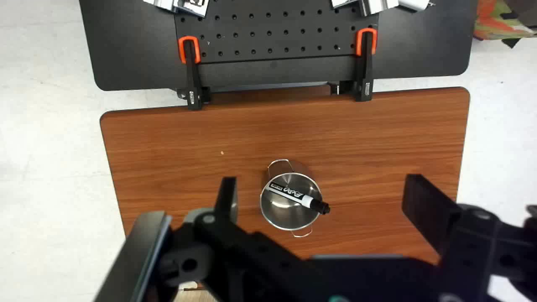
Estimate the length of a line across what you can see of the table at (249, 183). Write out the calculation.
Real size ≈ 59.9 cm
Opposite edges: (115, 191), (459, 173)
Apparent size = √((459 − 115)² + (191 − 173)²) = 344 px
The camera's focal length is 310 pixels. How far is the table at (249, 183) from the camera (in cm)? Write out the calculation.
Depth = focal length × real size / apparent size = 310 × 59.9 / 344 = 54.0 cm
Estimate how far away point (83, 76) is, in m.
1.267
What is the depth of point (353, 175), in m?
0.530
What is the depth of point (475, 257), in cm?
8.9
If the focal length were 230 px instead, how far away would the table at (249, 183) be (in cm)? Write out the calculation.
Depth = focal length × real size / apparent size = 230 × 59.9 / 344 = 40.0 cm
